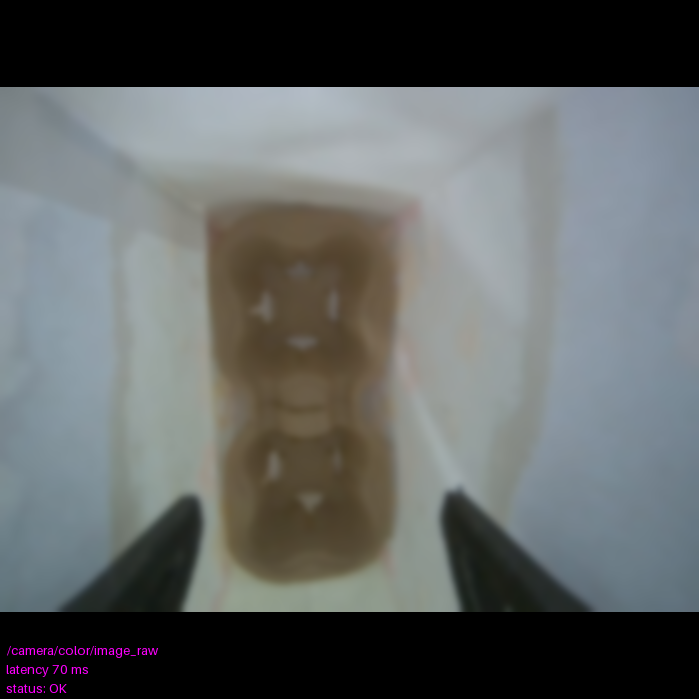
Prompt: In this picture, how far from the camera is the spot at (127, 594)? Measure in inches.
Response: Around 2.3 inches

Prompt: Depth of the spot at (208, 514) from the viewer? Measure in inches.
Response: Around 6.9 inches

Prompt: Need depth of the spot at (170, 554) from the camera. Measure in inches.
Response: Around 2.9 inches

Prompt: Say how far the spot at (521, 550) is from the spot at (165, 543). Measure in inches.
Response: Around 3.4 inches

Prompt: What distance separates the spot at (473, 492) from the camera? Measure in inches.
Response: Around 7.0 inches

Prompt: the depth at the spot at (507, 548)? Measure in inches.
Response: Around 2.9 inches

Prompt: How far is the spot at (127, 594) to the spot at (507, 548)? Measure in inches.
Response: Around 3.3 inches

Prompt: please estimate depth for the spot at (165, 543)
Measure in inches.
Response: Around 2.8 inches

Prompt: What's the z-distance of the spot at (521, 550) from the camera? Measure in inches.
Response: Around 2.9 inches

